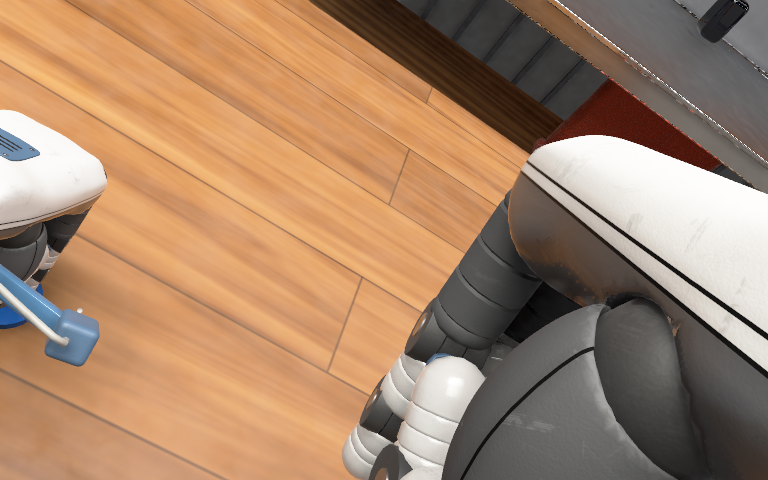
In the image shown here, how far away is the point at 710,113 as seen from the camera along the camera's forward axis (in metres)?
1.426

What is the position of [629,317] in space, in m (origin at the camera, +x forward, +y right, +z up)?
(0.101, 0.041, -0.013)

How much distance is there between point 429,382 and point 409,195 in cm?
68.3

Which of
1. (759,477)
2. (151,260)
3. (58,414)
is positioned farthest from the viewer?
(151,260)

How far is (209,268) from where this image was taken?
2.005 feet

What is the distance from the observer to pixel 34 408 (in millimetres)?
460

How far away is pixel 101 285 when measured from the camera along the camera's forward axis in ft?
1.780

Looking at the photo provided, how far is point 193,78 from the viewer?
75.7 centimetres

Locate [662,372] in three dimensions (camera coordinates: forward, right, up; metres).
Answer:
(0.092, 0.043, -0.020)

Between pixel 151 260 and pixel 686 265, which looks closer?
pixel 686 265

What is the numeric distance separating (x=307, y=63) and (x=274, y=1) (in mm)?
137

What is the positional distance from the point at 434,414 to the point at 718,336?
9.9 cm

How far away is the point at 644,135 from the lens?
1.743m

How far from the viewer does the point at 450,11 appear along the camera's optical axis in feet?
9.162

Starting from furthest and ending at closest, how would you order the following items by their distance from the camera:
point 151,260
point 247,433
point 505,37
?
point 505,37 > point 151,260 > point 247,433

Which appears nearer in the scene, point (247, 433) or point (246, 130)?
point (247, 433)

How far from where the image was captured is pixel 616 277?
0.110 m

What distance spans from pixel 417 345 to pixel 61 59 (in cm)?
64.5

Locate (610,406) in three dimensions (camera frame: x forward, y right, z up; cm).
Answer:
(9.7, 3.7, -2.7)

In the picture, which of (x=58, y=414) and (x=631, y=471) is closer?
(x=631, y=471)

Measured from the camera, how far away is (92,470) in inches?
17.97

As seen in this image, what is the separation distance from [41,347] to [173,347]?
0.105 metres
